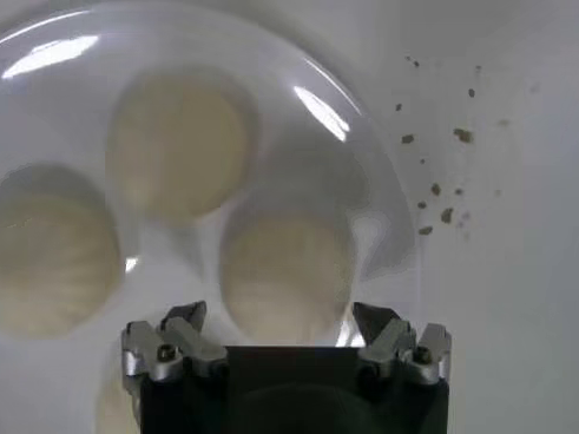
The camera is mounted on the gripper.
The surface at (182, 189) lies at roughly 23.5 cm from the camera.
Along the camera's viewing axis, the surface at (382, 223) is 25.1 cm out.
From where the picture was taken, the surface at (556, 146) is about 28.5 cm away.
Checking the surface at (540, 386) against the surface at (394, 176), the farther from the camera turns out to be the surface at (540, 386).
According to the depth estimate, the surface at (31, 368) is 22.7 cm from the camera.
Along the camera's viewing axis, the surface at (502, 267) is 28.5 cm out.
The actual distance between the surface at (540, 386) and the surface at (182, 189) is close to 29.8 cm.
